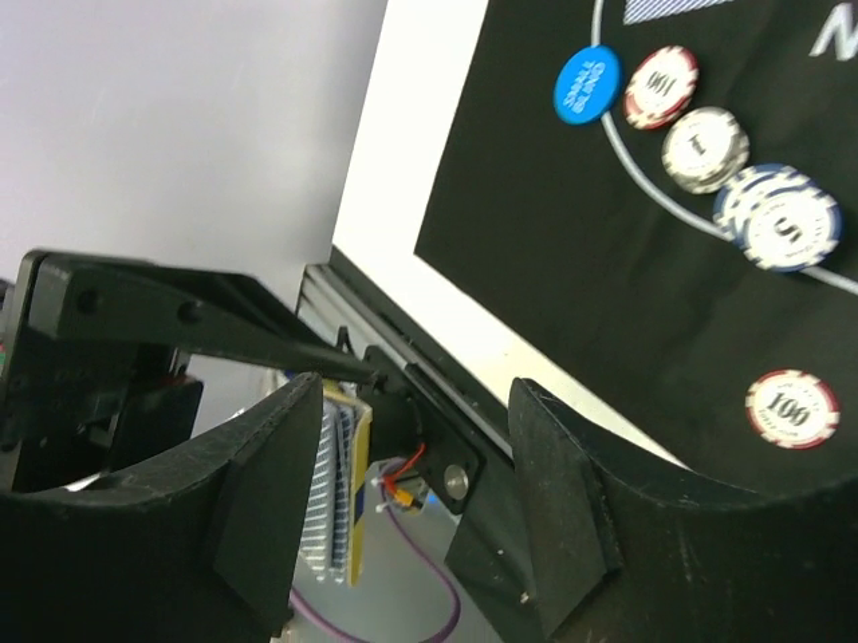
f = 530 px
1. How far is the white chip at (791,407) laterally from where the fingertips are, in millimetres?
188 mm right.
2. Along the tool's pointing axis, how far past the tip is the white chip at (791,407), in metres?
0.055 m.
